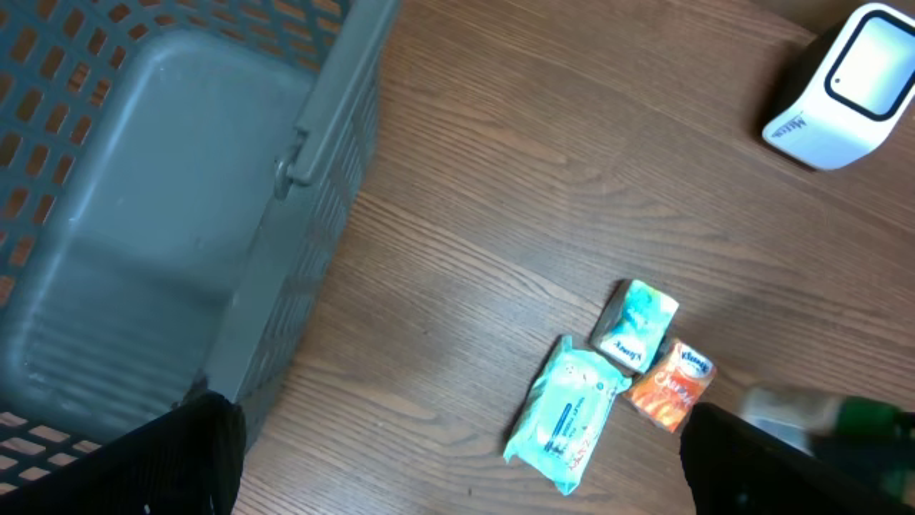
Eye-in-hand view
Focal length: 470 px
Where's the grey plastic basket at [189, 106] relative to the claw, left or right? With the gripper as reference, the grey plastic basket at [189, 106] sits to the left.
how far ahead of the gripper tips is the grey plastic basket at [189, 106] along its axis
In cm, please. The fingertips would draw level with the grey plastic basket at [189, 106] after a forward move of 37 centimetres.
